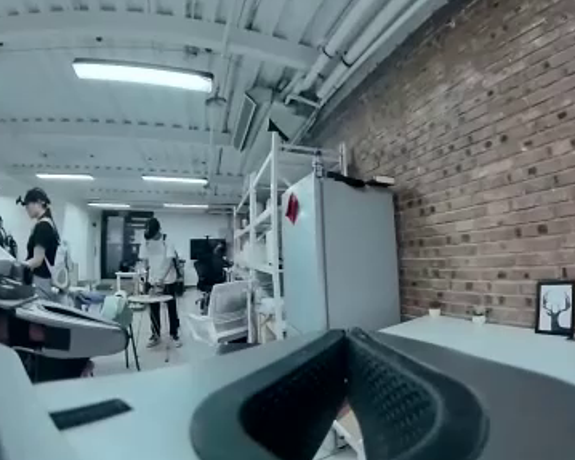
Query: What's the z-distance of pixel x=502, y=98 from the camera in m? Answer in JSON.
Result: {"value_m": 0.72}
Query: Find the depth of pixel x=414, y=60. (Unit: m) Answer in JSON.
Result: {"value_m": 1.21}
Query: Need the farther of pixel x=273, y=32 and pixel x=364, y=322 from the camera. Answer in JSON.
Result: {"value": "pixel x=273, y=32"}
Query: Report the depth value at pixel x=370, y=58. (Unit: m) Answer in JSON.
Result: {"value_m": 1.57}
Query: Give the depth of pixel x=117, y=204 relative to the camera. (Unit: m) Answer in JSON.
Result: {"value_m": 4.72}
